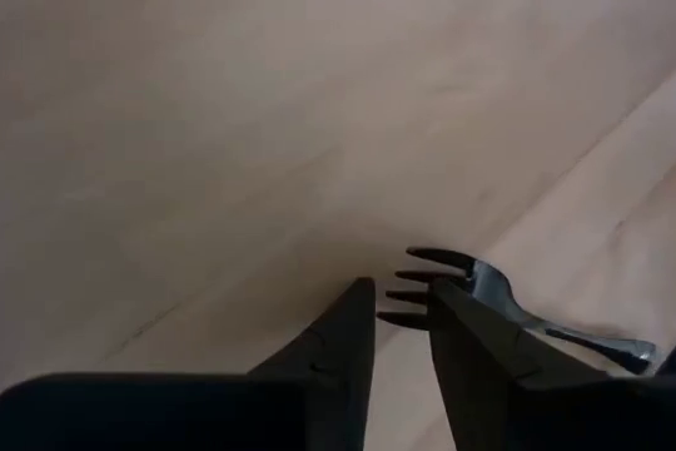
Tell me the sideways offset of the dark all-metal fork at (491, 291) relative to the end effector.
The lateral offset of the dark all-metal fork at (491, 291) from the gripper fingertips is 1.3 in right.
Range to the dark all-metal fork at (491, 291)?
Measured from the camera, the dark all-metal fork at (491, 291) is 5.6 in away.
